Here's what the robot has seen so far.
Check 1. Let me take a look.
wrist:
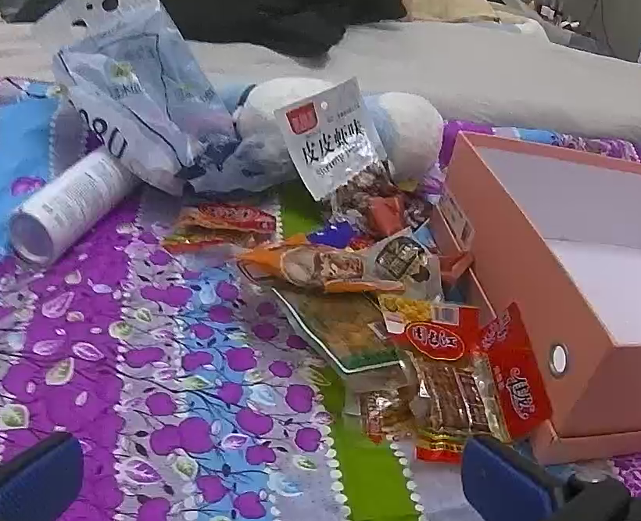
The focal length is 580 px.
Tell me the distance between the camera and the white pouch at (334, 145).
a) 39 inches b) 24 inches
b

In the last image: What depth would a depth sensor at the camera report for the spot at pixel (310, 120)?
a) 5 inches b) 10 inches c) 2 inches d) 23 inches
d

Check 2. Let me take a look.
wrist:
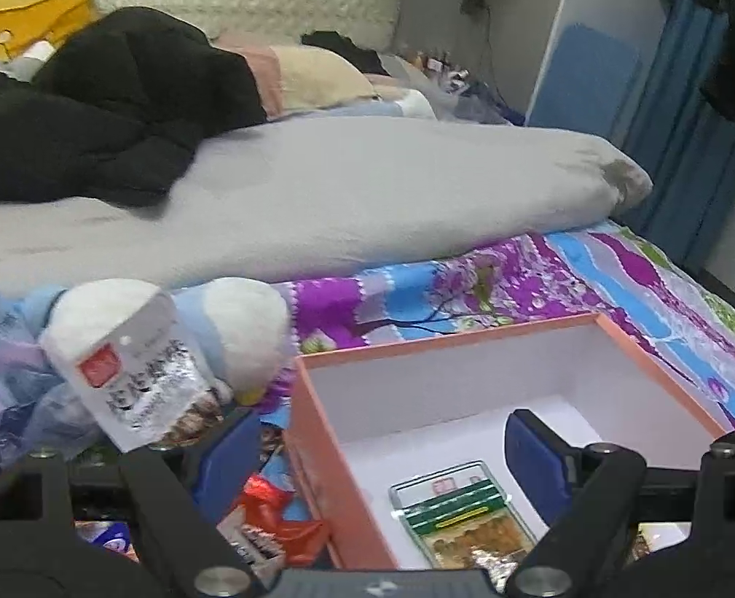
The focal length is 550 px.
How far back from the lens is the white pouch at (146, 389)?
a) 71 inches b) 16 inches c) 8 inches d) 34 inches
b

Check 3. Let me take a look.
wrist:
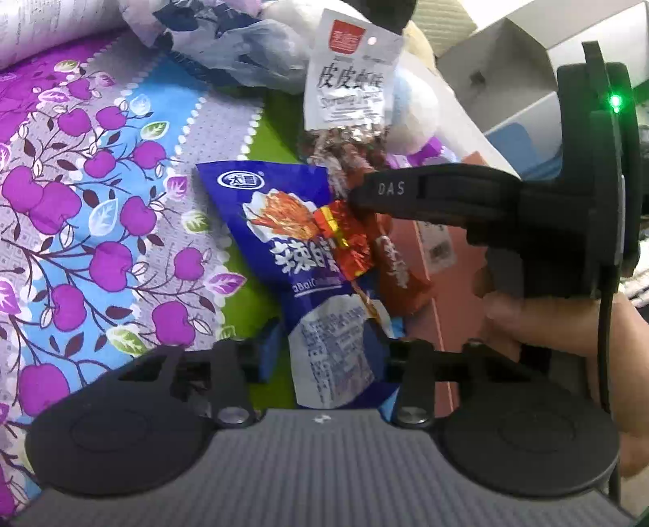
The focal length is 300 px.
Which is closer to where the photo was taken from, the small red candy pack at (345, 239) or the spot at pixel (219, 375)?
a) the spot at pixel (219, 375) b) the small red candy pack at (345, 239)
a

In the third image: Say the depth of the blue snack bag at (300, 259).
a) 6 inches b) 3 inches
a

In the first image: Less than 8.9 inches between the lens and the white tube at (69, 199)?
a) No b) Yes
a

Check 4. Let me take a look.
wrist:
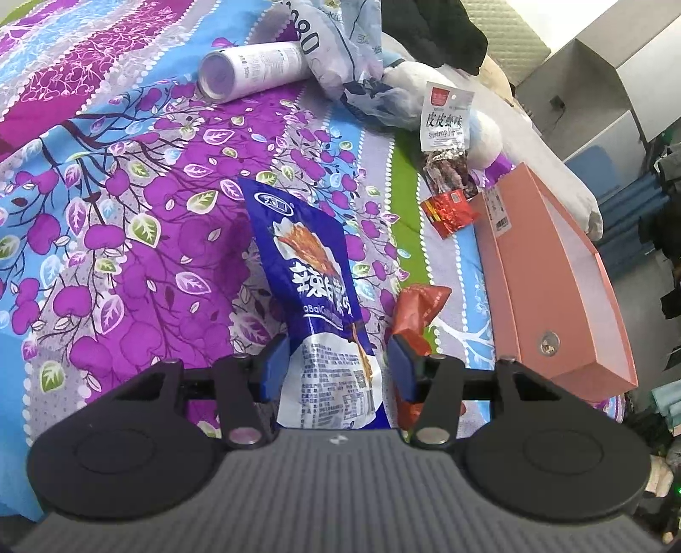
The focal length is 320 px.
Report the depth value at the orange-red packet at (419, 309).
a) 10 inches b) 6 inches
a

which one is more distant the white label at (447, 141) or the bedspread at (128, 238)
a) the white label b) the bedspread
a

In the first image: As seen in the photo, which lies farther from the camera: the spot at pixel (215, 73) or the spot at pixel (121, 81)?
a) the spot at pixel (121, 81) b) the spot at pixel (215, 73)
b

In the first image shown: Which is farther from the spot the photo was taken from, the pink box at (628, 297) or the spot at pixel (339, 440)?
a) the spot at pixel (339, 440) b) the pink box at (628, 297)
b

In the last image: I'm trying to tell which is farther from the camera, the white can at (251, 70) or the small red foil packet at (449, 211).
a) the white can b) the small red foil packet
b

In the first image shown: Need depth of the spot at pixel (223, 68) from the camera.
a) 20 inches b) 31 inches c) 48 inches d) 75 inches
b

